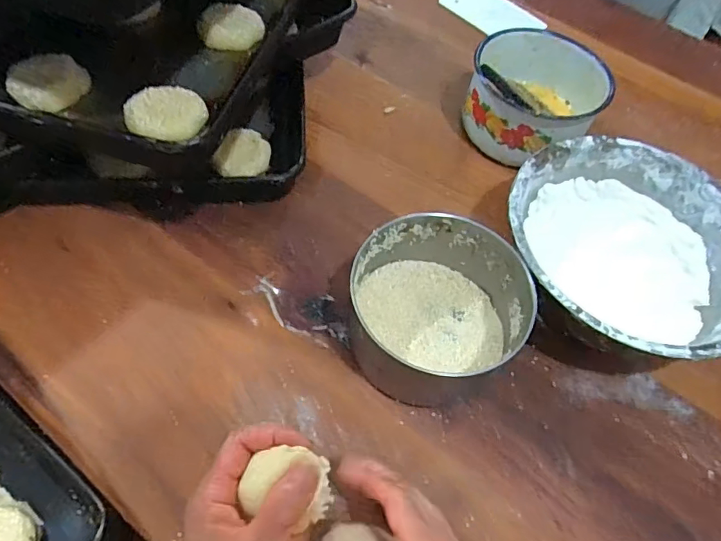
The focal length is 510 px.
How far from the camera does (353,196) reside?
1.745 ft

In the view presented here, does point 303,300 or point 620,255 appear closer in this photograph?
point 303,300

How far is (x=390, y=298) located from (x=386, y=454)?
13.0 cm

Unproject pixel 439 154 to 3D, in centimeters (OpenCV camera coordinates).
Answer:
(8.9, -13.0, 56.9)

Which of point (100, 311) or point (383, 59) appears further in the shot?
point (383, 59)

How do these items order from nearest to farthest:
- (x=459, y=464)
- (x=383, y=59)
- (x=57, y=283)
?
1. (x=459, y=464)
2. (x=57, y=283)
3. (x=383, y=59)

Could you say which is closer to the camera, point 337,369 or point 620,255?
point 337,369

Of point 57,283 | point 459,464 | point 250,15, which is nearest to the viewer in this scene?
point 459,464

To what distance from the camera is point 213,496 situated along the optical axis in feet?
0.874

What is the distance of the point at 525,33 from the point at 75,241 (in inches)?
20.55

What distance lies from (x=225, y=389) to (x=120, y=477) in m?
0.093

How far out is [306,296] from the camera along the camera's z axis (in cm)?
45.9

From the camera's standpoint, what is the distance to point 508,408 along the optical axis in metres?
0.419

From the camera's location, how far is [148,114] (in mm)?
408

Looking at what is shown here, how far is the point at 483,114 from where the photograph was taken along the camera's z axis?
54.2cm

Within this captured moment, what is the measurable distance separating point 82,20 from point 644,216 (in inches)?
21.86

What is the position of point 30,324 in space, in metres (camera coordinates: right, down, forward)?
(-0.268, 0.044, 0.414)

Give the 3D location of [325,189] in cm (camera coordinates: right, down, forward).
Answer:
(-3.6, -8.4, 53.0)

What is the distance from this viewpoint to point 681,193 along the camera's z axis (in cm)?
49.4

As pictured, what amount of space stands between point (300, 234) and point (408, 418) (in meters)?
0.204

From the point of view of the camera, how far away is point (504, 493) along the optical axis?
38.3 cm

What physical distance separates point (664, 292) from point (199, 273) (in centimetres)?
44.2

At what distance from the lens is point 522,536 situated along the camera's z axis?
0.368 meters
